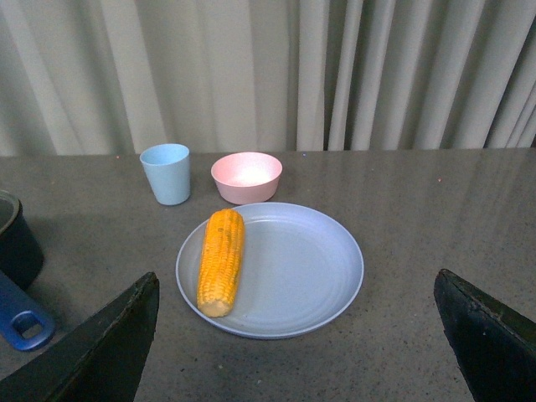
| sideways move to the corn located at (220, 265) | Left 6.1 cm. |
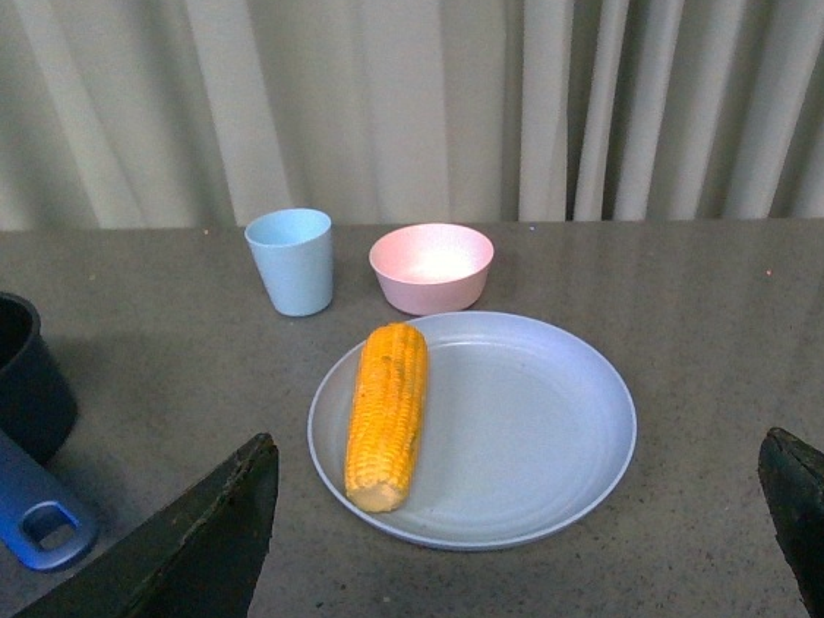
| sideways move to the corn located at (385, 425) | Left 6.1 cm. |
